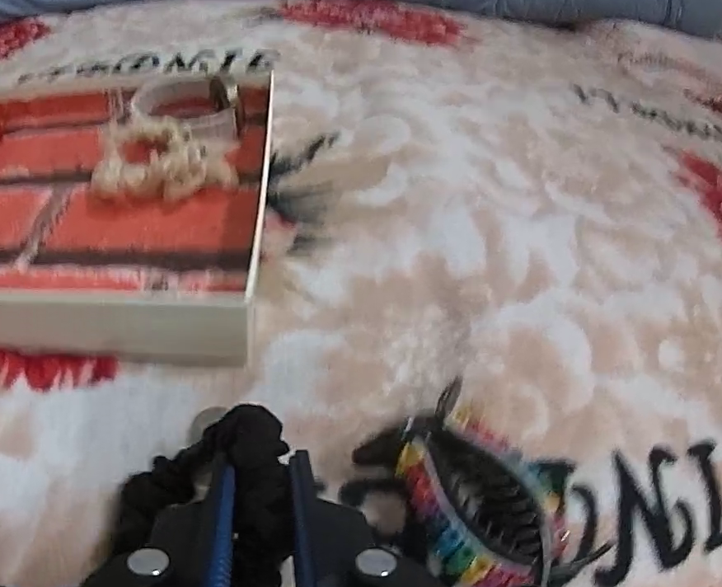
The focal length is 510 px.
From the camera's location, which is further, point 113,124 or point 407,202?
point 113,124

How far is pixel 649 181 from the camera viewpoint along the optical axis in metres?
0.361

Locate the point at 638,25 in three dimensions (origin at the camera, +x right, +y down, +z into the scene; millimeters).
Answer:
(493, -452, 681)

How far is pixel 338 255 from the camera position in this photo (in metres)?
0.246

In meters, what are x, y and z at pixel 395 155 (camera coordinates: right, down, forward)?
(0.024, -0.087, 0.315)

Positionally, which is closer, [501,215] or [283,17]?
[501,215]

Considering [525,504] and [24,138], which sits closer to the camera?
[525,504]

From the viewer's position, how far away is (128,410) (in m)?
0.168

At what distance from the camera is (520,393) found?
19.2 centimetres

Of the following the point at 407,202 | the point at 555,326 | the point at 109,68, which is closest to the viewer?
the point at 555,326

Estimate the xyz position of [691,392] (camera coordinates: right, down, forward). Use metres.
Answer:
(0.164, 0.042, 0.205)

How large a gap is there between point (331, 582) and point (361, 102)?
362 mm

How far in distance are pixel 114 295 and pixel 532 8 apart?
2.712ft

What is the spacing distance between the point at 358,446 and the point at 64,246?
0.571ft

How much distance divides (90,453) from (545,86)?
0.520m

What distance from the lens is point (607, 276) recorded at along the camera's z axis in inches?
10.13

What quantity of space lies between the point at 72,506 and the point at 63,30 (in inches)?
26.46

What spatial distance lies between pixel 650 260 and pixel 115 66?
477mm

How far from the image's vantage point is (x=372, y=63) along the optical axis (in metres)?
0.438

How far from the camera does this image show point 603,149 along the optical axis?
386 mm

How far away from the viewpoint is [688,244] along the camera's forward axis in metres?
0.302

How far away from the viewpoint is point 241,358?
7.39 inches

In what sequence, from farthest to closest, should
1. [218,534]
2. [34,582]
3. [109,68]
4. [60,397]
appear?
[109,68] > [60,397] > [34,582] > [218,534]
